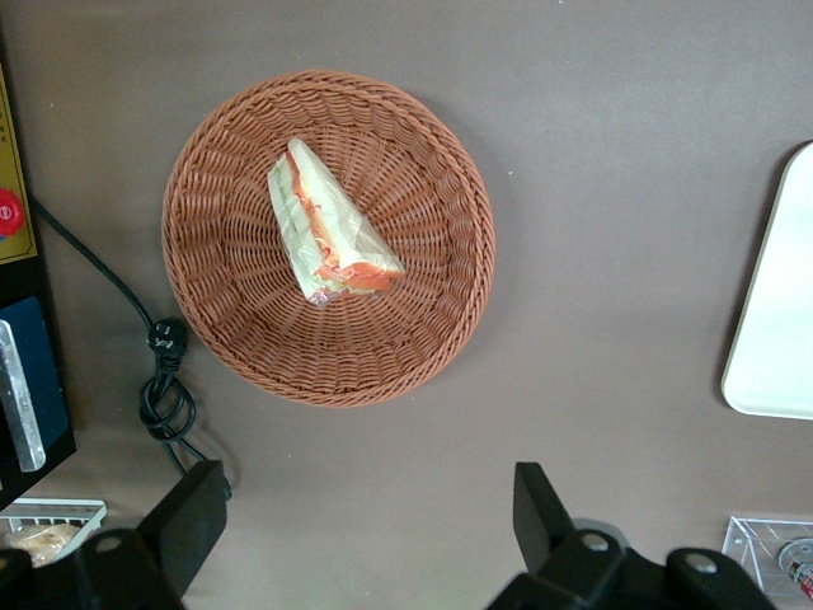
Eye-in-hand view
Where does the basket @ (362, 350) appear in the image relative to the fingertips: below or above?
Above.
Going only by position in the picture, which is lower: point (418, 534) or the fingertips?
Point (418, 534).
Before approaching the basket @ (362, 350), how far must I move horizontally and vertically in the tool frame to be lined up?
Left: 3.4 centimetres; down: 4.2 centimetres.
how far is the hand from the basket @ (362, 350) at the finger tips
Approximately 33.6 centimetres.
